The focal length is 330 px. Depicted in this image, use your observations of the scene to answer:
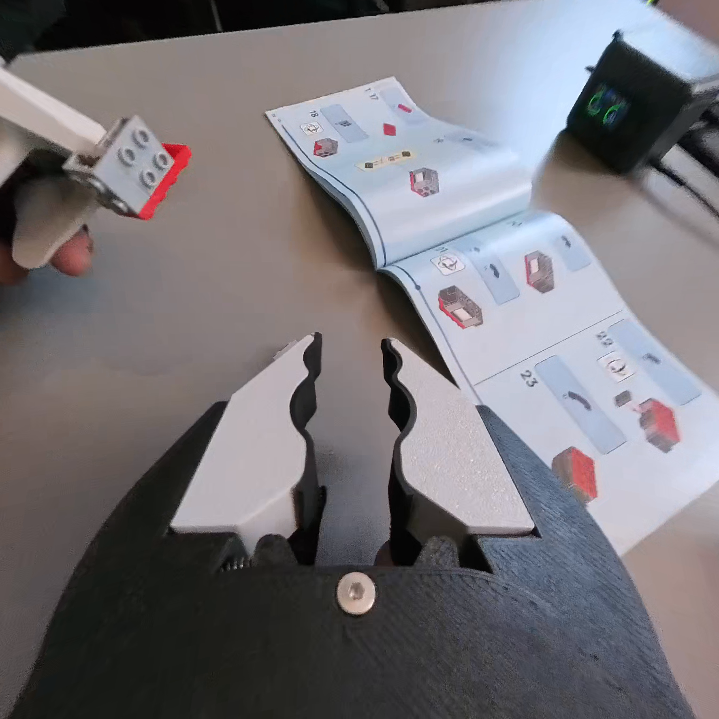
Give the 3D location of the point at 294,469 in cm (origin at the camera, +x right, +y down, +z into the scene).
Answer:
(-1.5, 2.5, 7.3)

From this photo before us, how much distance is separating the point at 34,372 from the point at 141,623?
0.192m

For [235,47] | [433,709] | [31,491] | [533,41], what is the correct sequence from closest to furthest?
[433,709]
[31,491]
[235,47]
[533,41]

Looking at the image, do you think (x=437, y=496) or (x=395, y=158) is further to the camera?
(x=395, y=158)

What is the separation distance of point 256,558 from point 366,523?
0.101m

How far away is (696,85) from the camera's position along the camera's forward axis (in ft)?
0.716

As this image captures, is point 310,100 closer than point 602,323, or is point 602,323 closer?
point 602,323

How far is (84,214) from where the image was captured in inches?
5.56

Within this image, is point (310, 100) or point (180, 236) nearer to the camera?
point (180, 236)

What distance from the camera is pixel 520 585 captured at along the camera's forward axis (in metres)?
0.055

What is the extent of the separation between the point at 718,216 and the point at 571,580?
0.322 metres

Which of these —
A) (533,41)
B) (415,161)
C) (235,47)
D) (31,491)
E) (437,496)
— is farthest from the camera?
(533,41)

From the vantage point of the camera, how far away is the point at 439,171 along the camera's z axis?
22.1 centimetres

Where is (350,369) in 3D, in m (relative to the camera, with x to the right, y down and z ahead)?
(-0.005, 0.006, 0.182)

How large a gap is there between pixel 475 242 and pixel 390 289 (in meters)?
0.061

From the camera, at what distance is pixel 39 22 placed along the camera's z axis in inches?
7.07

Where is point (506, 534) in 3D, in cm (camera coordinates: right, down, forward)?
(2.9, 3.4, 6.3)

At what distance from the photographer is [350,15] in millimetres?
903

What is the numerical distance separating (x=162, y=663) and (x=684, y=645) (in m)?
0.198

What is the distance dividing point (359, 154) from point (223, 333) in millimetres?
174

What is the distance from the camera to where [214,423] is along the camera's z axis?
85mm

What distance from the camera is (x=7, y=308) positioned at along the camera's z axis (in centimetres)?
18.7

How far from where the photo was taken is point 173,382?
0.173m
